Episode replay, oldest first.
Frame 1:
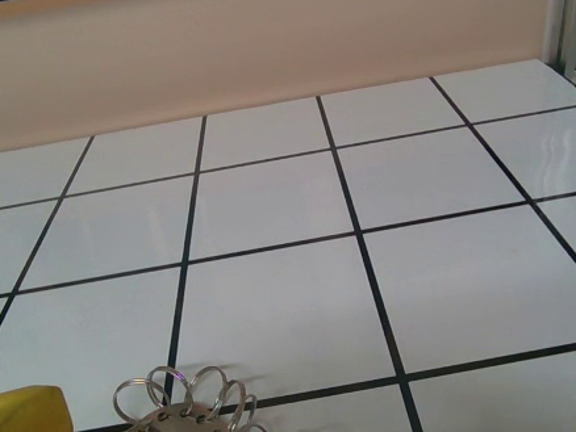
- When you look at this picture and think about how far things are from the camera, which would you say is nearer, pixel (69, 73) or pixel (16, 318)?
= pixel (16, 318)
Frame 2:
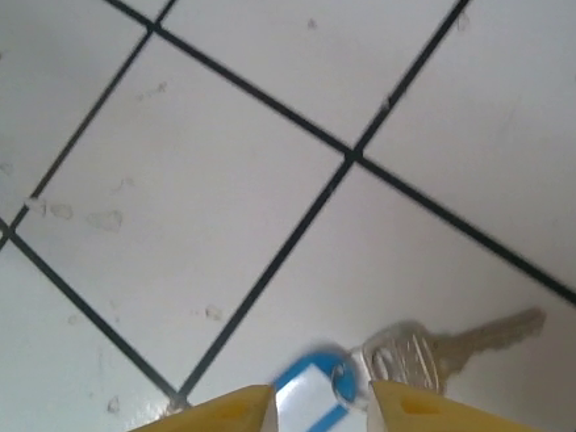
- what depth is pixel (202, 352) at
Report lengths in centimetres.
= 17.4
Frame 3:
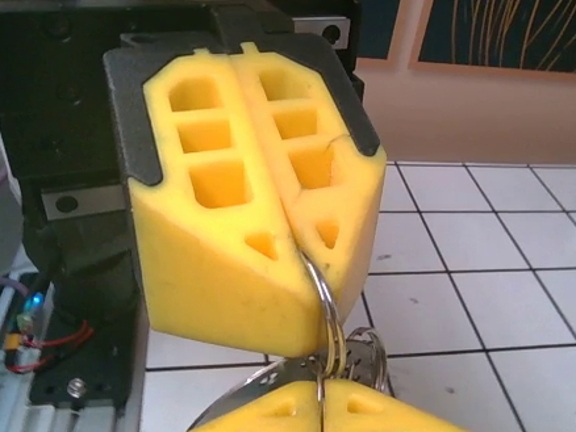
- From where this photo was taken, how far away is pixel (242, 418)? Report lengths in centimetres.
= 7.6
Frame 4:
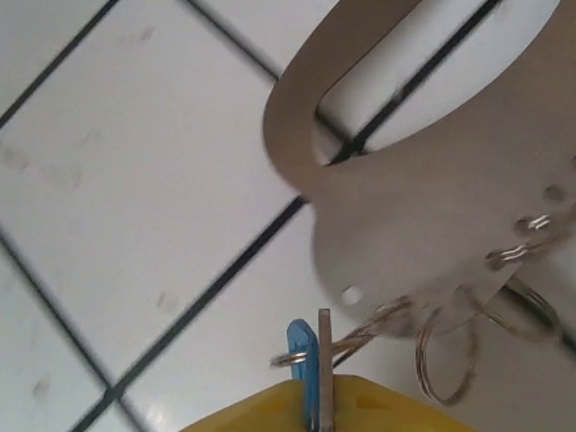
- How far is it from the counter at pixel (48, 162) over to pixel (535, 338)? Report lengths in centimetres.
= 15.7
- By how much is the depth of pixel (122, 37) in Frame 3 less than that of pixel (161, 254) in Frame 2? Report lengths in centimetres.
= 6.3
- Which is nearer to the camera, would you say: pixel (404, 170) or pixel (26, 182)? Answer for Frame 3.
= pixel (26, 182)
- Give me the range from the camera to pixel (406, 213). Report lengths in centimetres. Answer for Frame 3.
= 61.2
